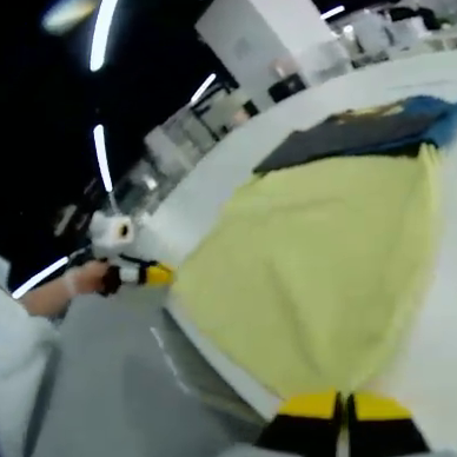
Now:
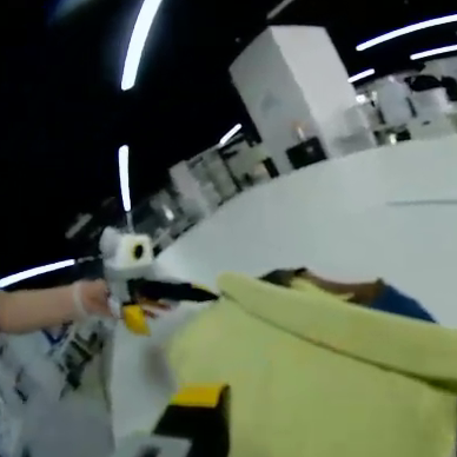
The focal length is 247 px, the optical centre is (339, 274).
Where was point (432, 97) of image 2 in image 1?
[409, 26]
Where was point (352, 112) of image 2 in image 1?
[329, 46]
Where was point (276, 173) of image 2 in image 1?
[256, 112]
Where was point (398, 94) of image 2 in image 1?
[374, 25]
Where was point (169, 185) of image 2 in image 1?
[147, 154]
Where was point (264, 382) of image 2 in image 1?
[342, 165]
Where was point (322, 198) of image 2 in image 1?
[330, 101]
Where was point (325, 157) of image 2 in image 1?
[305, 87]
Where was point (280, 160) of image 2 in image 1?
[261, 99]
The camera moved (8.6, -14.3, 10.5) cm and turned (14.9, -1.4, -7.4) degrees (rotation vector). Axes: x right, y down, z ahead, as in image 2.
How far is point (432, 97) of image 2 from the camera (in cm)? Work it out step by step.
Match in image 1: (409, 26)
Lens distortion: too large to triangulate
Depth ≈ 165.9 cm
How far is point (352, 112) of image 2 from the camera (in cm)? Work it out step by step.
Match in image 1: (329, 46)
Lens distortion: too large to triangulate
Depth ≈ 218.4 cm
